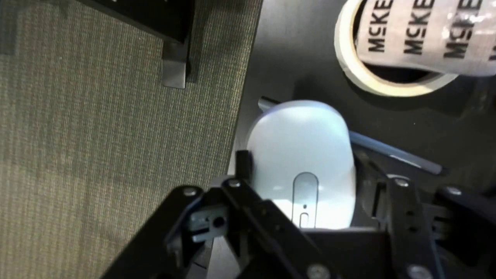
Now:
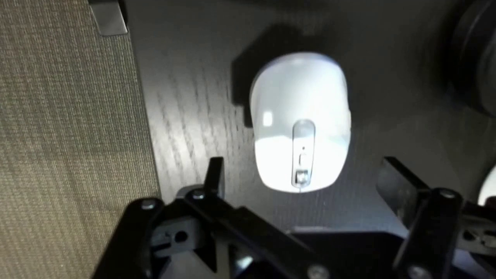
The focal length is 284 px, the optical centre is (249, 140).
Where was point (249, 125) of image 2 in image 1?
hidden
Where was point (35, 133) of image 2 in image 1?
[71, 149]
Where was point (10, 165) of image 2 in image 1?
[38, 171]
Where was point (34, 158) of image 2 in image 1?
[61, 171]
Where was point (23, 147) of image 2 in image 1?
[57, 158]
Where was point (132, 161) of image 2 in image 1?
[147, 198]
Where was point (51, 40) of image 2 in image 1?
[118, 76]
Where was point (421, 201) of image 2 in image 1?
on the gripper
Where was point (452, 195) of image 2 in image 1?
on the gripper
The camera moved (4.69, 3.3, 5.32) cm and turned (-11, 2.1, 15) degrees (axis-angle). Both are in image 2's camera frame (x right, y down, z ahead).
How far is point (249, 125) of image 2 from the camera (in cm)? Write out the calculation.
Match in image 1: hidden, so can't triangulate
Estimated depth ~ 20.1 cm
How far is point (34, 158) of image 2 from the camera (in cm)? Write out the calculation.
Match in image 1: (61, 171)
Lens distortion: small
With the camera's turn undone = (61, 171) rotated by (11, -2.1, -15) degrees = (57, 166)
Parallax in x = 57 - 34 = 23 px
Pixels from centre = 57 - 249 = -192 px
Depth = (focal length * move right - pixels from centre * move ahead) / parallax = (284 * 4.69 - (-192) * 5.32) / 23 = (1331.96 - (-1021.44)) / 23 = 2353.4 / 23 = 102.3 cm
